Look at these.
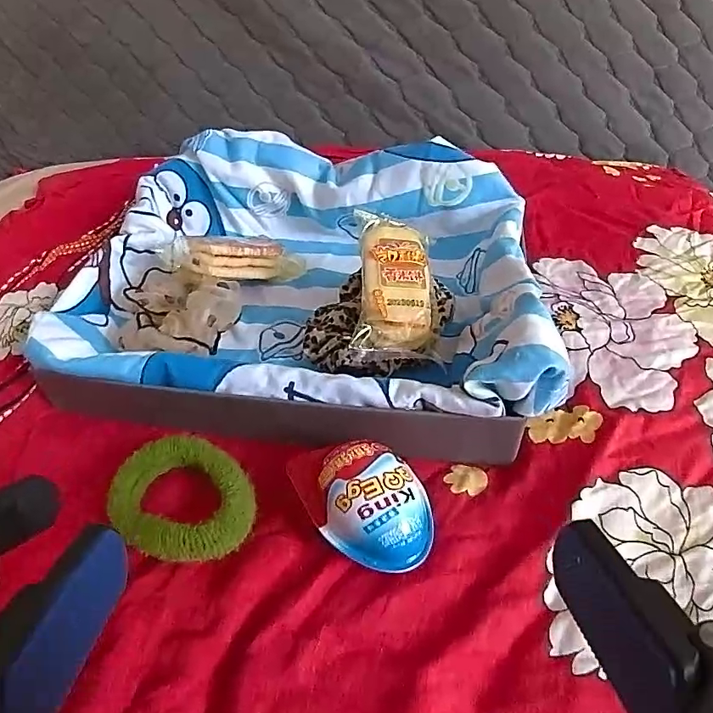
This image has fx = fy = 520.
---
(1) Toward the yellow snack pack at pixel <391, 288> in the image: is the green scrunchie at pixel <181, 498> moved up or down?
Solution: up
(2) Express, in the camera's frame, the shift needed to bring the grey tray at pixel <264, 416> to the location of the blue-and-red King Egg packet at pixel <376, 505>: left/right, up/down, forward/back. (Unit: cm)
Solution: right 5.6, then down 3.3, then back 5.8
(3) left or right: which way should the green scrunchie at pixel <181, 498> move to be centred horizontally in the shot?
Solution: right
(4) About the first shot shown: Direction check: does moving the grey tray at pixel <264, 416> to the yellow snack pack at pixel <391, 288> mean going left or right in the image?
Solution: right
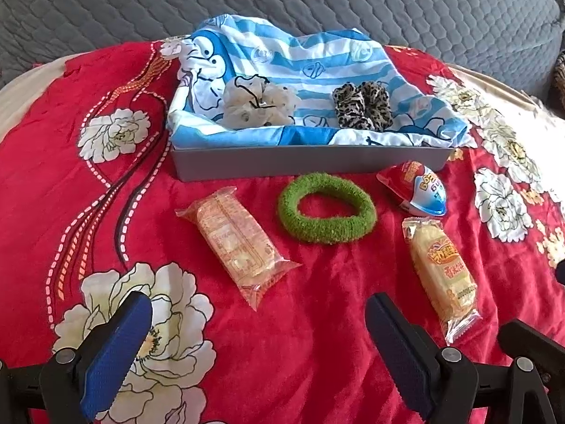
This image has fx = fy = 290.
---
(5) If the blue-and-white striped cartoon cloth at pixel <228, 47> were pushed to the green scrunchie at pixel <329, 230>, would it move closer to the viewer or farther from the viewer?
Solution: closer
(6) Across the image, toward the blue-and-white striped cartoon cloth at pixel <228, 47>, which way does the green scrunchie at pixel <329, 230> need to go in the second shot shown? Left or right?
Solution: left
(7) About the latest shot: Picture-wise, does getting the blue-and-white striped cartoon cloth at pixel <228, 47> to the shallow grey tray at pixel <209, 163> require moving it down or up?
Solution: down
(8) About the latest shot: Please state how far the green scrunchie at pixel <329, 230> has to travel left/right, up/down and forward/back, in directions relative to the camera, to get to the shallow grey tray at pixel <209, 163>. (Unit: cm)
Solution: left 10.0, then up 5.9, then forward 3.4
